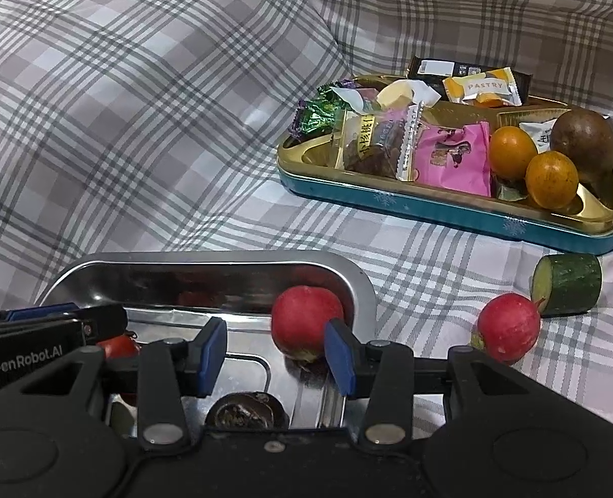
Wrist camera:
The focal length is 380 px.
How far back from the lens is the spot at (437, 27) (m)? Roughly is fine. Digits only. Answer: 0.36
Find the depth of the spot at (147, 265). (in m) Roughly is fine. Digits only. Answer: 0.25
How far into the scene is the spot at (495, 114), counting from the camera (m)? Roughly is fine. Digits only. Answer: 0.29
Of the spot at (377, 239) and the spot at (16, 368), is the latter farther from the camera? Answer yes or no. Answer: no
How far off is the spot at (161, 319) from the spot at (437, 27) (m)? Roughly is fine. Digits only. Answer: 0.41
I'd like the distance from the camera to the spot at (161, 319). (in m) Roughly is fine. Digits only. Answer: 0.25
What's the range from the camera to the spot at (34, 132) (m)? Roughly is fine. Digits only. Answer: 0.25
